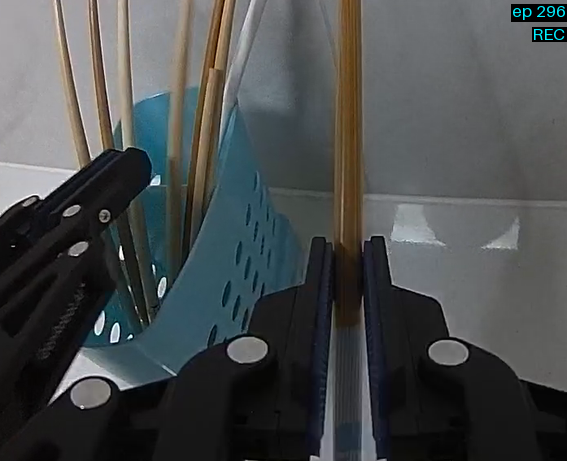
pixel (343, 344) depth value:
5 inches
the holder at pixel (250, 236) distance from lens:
11 inches
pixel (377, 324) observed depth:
4 inches
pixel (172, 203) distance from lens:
10 inches
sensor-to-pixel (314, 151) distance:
14 inches
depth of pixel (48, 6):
12 inches
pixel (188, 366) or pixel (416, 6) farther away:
pixel (416, 6)
